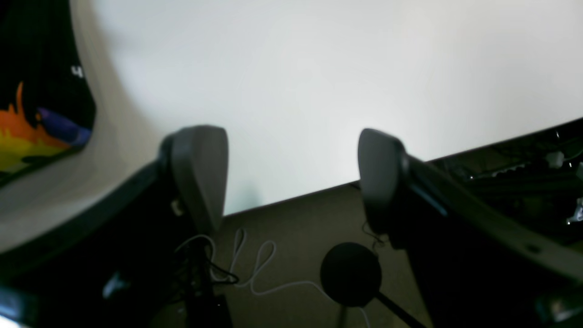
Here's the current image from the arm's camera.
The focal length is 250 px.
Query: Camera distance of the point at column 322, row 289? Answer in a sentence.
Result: Seen from the camera, the point at column 322, row 289 lies at a depth of 0.867 m.
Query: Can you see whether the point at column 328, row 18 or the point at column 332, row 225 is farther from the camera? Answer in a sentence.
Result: Of the point at column 328, row 18 and the point at column 332, row 225, the one with the larger depth is the point at column 332, row 225.
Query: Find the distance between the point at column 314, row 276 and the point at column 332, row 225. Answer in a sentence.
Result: Measured point to point, the point at column 314, row 276 and the point at column 332, row 225 are 0.188 m apart.
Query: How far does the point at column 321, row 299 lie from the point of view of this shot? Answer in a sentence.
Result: The distance between the lens and the point at column 321, row 299 is 0.862 m.
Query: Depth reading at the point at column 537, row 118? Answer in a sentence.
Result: From the lens, the point at column 537, row 118 is about 0.254 m away.
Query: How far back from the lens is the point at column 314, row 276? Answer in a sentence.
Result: From the lens, the point at column 314, row 276 is about 0.872 m away.
